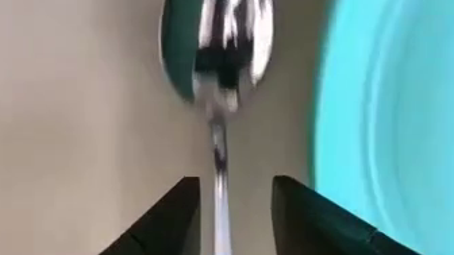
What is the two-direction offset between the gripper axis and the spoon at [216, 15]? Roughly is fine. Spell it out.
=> Left by one centimetre, up by four centimetres.
